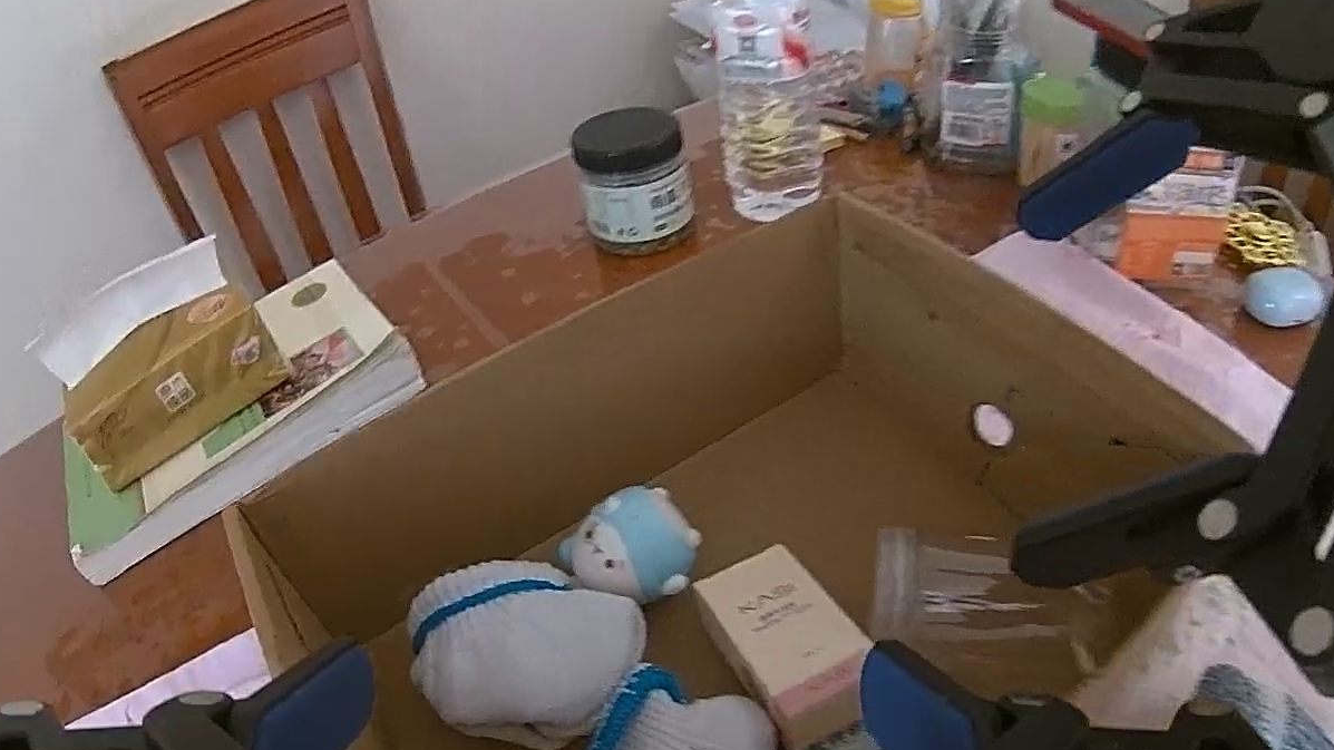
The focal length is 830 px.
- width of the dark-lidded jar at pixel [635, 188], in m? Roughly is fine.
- The dark-lidded jar at pixel [635, 188] is roughly 0.07 meters across.
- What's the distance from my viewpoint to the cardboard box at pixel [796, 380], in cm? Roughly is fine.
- Seen from the camera, the cardboard box at pixel [796, 380] lies at a depth of 40 centimeters.
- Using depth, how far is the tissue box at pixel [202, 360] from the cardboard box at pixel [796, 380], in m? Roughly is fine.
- The distance of the tissue box at pixel [202, 360] from the cardboard box at pixel [796, 380] is about 0.32 meters.
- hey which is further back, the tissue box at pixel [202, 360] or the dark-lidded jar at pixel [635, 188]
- Seen from the camera, of the tissue box at pixel [202, 360] and the dark-lidded jar at pixel [635, 188] the further one is the dark-lidded jar.
